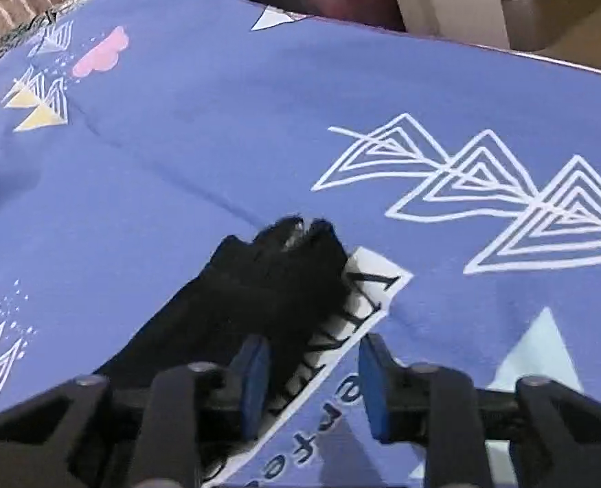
Operator: Camera distance of point <284, 68>? Write numbers in words.
Robot: thirty-eight centimetres
Operator: What's the range from the camera to point <523, 116>? Write numbers in words.
Robot: twenty-three centimetres
Operator: For this image, determine the depth of the pants near <266, 292>. Write numbers in words.
Robot: eighteen centimetres
Operator: How far does the camera sit from point <172, 247>? Write numbers in words.
Robot: twenty-eight centimetres
Operator: Find the distance between the pants near <266, 292> and point <580, 174>. Write numbers in words.
Robot: fourteen centimetres
Operator: how far is point <404, 434> from point <284, 68> in real life
Write numbers in words.
Robot: thirty-four centimetres
Operator: Looking at this photo, what's the depth of point <308, 306>? Write numbers in words.
Robot: eighteen centimetres
Operator: What's the distance to point <580, 174> from the camera position? Write numbers in words.
Robot: twenty centimetres
